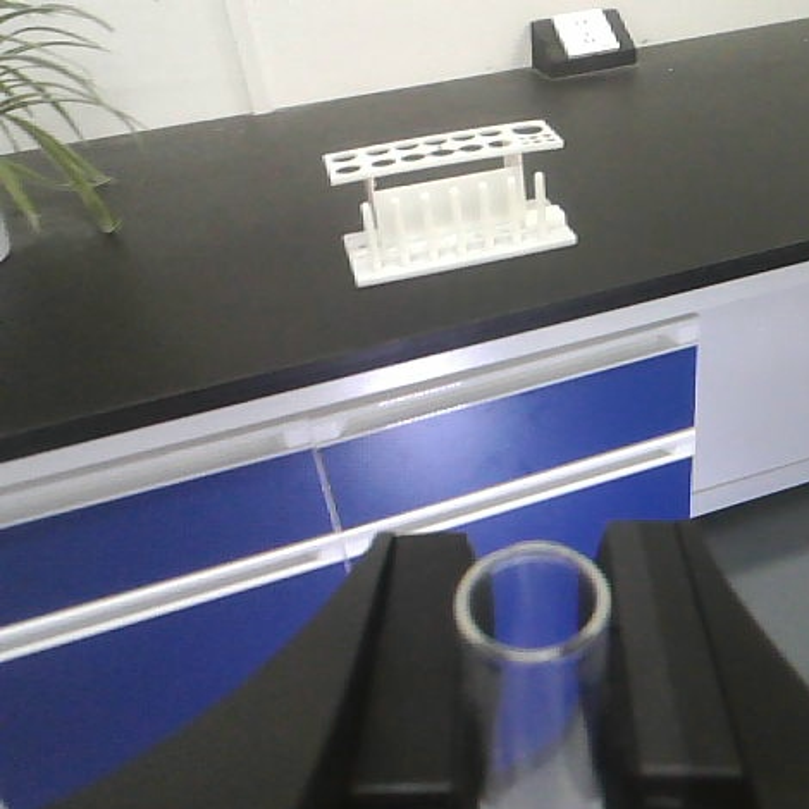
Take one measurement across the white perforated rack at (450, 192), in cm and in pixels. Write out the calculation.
True size: about 12.7 cm
Edges: (440, 134), (463, 265)
Apparent size = sqrt((463 - 440)^2 + (265 - 134)^2) = 133 px
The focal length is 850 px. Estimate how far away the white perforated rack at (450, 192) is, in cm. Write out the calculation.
Distance = focal length * true size / apparent size = 850 * 12.7 / 133 = 81.2 cm
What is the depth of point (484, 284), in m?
0.769
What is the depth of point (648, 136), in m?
1.053
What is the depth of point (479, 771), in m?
0.086
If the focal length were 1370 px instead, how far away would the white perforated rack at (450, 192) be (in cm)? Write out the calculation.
Distance = focal length * true size / apparent size = 1370 * 12.7 / 133 = 130.8 cm
